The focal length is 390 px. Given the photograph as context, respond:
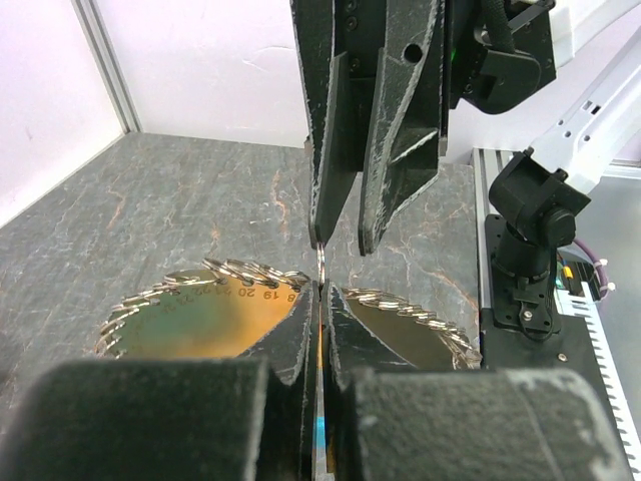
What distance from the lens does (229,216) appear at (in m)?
0.599

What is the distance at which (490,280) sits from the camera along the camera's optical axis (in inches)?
19.05

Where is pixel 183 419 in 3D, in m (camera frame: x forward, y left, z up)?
(0.031, 0.011, -0.014)

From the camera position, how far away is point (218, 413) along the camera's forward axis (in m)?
0.031

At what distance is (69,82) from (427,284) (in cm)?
72.6

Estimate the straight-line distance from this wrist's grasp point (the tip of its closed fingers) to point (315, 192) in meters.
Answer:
0.040

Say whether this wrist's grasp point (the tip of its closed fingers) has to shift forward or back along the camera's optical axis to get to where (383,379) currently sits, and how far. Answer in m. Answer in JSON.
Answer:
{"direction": "back", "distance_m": 0.116}

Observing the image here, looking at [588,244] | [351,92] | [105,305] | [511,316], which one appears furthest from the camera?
[588,244]

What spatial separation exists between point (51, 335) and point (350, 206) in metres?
0.422

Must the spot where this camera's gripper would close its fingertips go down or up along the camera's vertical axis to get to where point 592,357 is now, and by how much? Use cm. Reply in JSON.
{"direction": "down", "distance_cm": 10.1}

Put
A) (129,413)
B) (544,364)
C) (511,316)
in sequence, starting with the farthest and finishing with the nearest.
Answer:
1. (511,316)
2. (544,364)
3. (129,413)

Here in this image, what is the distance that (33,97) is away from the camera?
0.653 meters

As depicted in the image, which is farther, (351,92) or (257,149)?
(257,149)

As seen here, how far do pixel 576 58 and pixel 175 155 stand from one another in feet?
2.307

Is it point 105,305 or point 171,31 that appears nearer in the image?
point 105,305

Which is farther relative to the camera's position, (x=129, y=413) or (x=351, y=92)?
(x=351, y=92)

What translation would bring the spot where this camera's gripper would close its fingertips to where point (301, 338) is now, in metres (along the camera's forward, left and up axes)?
(-0.057, 0.004, -0.004)

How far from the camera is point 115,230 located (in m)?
0.583

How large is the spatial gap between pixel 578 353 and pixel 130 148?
80.5 centimetres

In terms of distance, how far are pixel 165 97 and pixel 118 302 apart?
0.500 meters

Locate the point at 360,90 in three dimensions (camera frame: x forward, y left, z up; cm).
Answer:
(19.2, -1.7, 7.4)

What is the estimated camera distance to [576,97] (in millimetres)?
641

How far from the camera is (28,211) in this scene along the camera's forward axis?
2.048 feet

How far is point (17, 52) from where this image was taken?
620 millimetres

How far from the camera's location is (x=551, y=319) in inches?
17.00

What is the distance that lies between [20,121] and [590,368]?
0.870m

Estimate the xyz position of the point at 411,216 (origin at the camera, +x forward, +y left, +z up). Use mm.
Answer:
(588, -127, 37)
